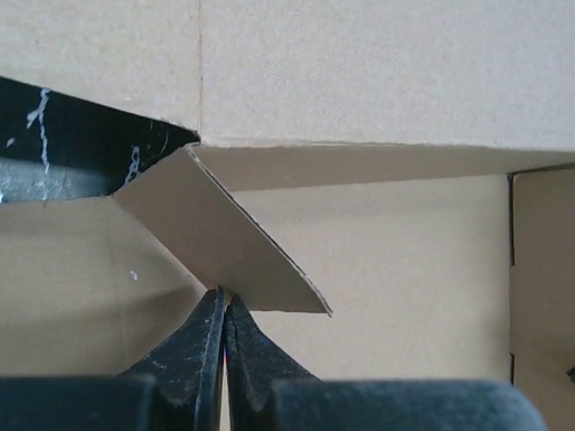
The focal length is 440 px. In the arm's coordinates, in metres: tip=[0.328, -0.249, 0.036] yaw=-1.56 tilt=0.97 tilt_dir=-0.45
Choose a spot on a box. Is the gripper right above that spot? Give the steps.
Box: at (332, 91)
Going straight down, the gripper lands at: (197, 299)
Error right in the picture ≈ 0.014 m
Error up in the picture ≈ 0.065 m
Picture right, in the arm's axes = (cos(yaw), sin(yaw)) = (cos(-1.56), sin(-1.56)) = (0.011, -1.000)
Picture up, in the arm's axes = (-sin(yaw), cos(yaw)) = (1.000, 0.011)
Move = error right × picture right + error up × picture up = 0.014 × (0.011, -1.000) + 0.065 × (1.000, 0.011) = (0.065, -0.013) m
Target = tip + move = (0.328, -0.249) + (0.065, -0.013) = (0.393, -0.262) m
Distance to move = √(0.065² + (-0.013)²) = 0.066 m
Lined up (within 0.02 m)? 0.066 ≥ 0.02, so no
